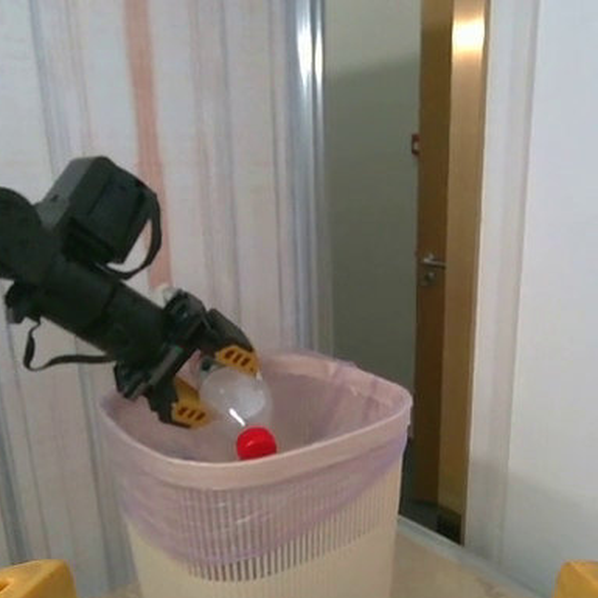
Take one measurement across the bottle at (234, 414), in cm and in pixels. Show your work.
Real size ≈ 5.6 cm
Edges: (215, 426), (269, 395)
Apparent size = sqrt((269 - 215)^2 + (426 - 395)^2) = 62 px
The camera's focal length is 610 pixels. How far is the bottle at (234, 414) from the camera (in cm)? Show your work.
Depth = focal length * real size / apparent size = 610 * 5.6 / 62 = 55.1 cm
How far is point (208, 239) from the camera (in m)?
0.84
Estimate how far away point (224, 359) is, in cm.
52.2
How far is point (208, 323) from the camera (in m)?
0.51
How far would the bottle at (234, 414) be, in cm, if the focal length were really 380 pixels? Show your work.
Depth = focal length * real size / apparent size = 380 * 5.6 / 62 = 34.3 cm
